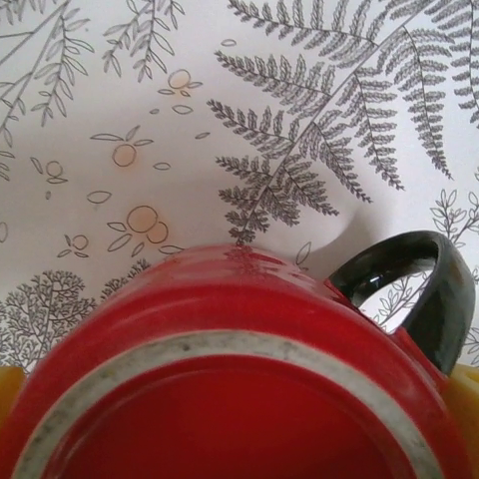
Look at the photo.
1. If someone at the camera is told to take the leftmost of the two, which do they pick, the handle at <437, 321> or the red mug at <229, 366>?
the red mug
2. If the camera image were flipped horizontally, on which side of the red mug at <229, 366> would the handle at <437, 321> appear, right or left?
left
